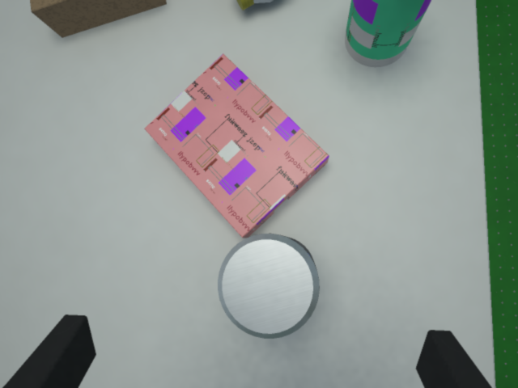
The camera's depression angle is 79 deg.
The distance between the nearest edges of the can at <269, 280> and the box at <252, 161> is 0.5 in.
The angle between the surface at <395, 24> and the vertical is 0 deg.
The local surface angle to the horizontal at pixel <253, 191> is 0 deg.
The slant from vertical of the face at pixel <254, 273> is 90 deg.
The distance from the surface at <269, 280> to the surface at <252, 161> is 5.5 in.
